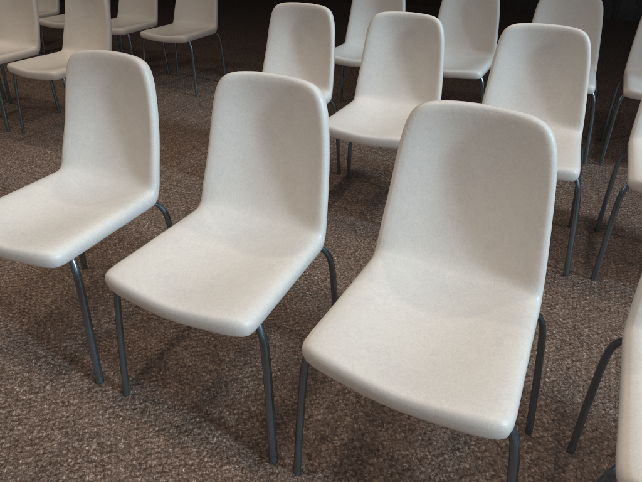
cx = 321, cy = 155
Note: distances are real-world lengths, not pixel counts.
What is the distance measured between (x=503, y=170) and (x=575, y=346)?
0.87 meters

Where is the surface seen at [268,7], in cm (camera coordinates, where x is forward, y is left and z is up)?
(850, 81, 230)

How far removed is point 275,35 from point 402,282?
74.0 inches

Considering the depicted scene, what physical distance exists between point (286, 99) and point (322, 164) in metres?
0.21

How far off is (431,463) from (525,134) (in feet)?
2.93

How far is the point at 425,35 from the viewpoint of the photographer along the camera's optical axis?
102 inches

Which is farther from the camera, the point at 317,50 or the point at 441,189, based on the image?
the point at 317,50

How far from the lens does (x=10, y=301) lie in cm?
203

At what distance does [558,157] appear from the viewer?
2.12m

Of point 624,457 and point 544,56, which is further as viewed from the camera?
point 544,56

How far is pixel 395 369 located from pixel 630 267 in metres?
1.58

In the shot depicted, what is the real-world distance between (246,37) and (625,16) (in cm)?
527

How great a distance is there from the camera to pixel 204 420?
1.56 meters

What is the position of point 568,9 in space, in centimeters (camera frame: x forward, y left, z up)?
(337, -152, 90)

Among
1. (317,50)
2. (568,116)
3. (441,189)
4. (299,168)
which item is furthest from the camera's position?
(317,50)

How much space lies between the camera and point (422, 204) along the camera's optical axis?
1.46 m

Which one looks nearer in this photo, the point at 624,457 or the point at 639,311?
the point at 624,457

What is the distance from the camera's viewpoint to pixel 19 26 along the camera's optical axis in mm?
3839

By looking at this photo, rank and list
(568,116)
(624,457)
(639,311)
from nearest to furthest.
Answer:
(624,457)
(639,311)
(568,116)

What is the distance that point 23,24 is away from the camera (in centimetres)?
382

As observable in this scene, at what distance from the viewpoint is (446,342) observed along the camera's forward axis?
121 cm

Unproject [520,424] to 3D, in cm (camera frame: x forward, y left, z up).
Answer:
(156, -56, -76)

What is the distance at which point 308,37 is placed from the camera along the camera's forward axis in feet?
9.50
